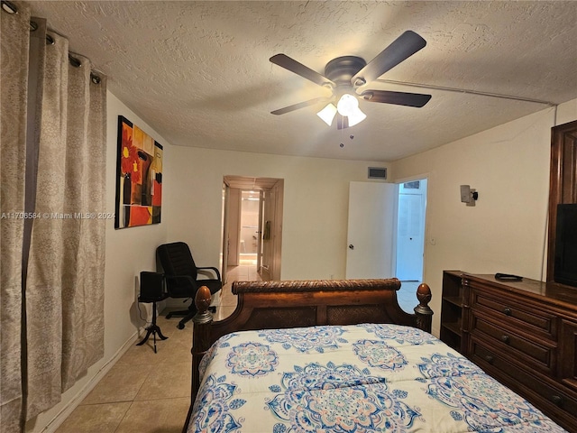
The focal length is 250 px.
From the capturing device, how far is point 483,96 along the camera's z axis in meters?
1.92

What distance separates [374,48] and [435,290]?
9.90 ft

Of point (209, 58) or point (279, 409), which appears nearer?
point (279, 409)

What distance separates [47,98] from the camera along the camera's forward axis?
1.30 m

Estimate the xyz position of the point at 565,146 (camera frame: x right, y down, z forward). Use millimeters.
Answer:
(2154, -543, 1970)

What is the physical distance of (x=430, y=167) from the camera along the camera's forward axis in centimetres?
347

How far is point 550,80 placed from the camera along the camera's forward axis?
168 centimetres

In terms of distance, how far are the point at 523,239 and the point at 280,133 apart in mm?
2579

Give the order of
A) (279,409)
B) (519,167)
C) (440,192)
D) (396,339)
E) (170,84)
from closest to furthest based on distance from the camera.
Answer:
(279,409) < (396,339) < (170,84) < (519,167) < (440,192)

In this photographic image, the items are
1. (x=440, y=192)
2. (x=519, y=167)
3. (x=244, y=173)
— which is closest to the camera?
(x=519, y=167)

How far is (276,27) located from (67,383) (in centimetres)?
234

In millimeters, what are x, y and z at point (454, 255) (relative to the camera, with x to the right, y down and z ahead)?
(1977, 466, 3014)

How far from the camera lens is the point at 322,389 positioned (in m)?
1.06

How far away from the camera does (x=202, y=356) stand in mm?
1582

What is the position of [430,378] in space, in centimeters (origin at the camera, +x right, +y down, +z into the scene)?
(64, 73, 115)

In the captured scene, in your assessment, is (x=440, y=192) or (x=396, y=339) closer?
(x=396, y=339)

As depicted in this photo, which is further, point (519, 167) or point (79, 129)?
point (519, 167)

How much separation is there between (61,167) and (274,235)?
3.60 meters

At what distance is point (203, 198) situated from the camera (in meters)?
3.82

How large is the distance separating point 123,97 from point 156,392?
243 cm

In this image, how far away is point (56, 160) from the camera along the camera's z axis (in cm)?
135

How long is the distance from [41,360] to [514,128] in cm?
388

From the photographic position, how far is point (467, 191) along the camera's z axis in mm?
2746
